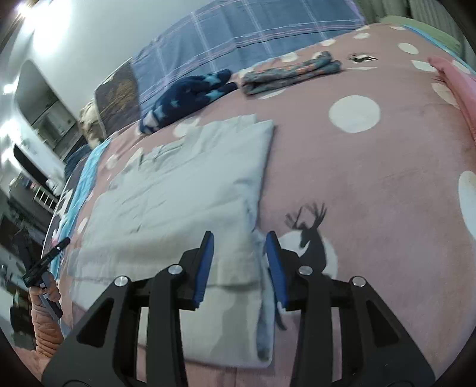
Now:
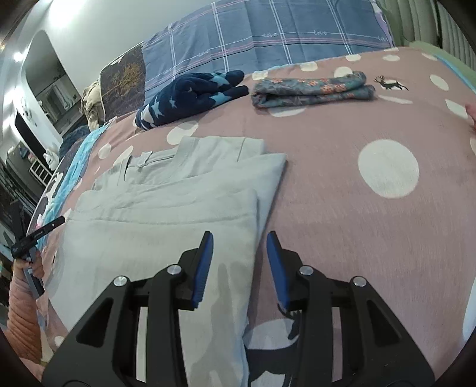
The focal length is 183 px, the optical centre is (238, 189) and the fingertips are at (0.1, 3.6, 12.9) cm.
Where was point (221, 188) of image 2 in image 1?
[227, 154]
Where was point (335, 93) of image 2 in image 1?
[308, 72]
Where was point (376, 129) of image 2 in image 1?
[343, 92]
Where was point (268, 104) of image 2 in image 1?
[256, 91]
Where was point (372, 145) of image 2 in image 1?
[340, 102]
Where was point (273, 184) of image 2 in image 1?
[267, 141]
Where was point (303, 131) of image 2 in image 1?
[285, 104]
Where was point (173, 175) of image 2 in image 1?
[186, 156]
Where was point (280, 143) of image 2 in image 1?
[268, 116]
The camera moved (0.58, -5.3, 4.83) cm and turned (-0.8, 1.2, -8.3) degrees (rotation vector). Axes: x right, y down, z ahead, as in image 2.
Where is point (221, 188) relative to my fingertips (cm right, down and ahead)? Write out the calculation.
Match in image 1: (227, 154)
Lens distortion: small
Without the rotation = (227, 154) rotated by (0.8, -1.2, 8.3) degrees = (229, 150)
Shift in y = 150 - 188 = -38 px
Pixels from centre = 150 - 189 = -39 px
Depth = (focal length × move down - pixels from centre × move ahead) / shift = (183 × (-5.3) - (-39) × 4.83) / (-38) = (-969.9 - (-188.37)) / (-38) = -781.53 / (-38) = 20.6 cm
Right of the camera = (x - centre x) × depth / focal length = (221 - 238) × 20.6 / 183 = -1.9 cm
Down from the camera = (y - centre y) × depth / focal length = (188 - 189) × 20.6 / 183 = -0.1 cm
From the fingertips = (right, down, depth) - fingertips = (-1.9, -0.1, 20.6) - (0.1, 3.6, 12.9) = (-2.0, -3.7, 7.7) cm
Would closing now pinch that exact spot? no
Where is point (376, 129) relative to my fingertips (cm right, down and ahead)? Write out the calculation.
Match in image 1: (343, 92)
Lens distortion: too large to triangulate
Depth by eye ≈ 16.3 cm
Right of the camera ≈ 16.4 cm
Down from the camera ≈ -7.0 cm
From the fingertips = (right, down, depth) - fingertips = (16.4, -7.0, 16.3) - (0.1, 3.6, 12.9) = (16.3, -10.6, 3.4) cm
Would closing now pinch that exact spot? no
